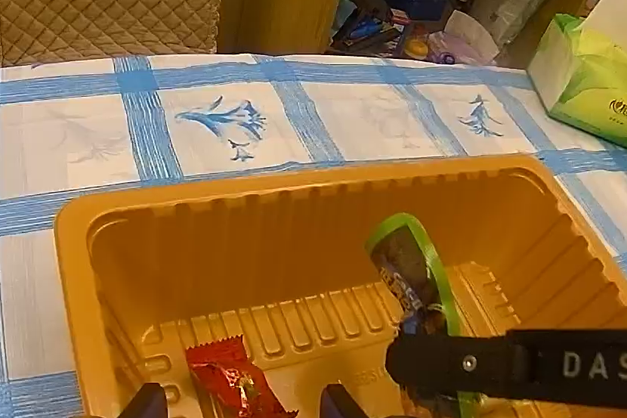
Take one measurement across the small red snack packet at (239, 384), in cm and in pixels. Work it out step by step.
Physical size ≈ 2.3 cm
Endpoints: (217, 400), (260, 369)
Size in the image = √((260 − 217)² + (400 − 369)²) = 53 px
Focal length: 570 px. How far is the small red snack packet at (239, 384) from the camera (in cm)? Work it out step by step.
Depth = focal length × physical size ÷ size in the image = 570 × 2.3 ÷ 53 = 24.7 cm
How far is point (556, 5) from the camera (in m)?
1.009
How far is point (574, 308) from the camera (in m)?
0.279
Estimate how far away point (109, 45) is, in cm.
98.1
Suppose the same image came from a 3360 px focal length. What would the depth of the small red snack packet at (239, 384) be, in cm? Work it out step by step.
Depth = focal length × physical size ÷ size in the image = 3360 × 2.3 ÷ 53 = 145.8 cm
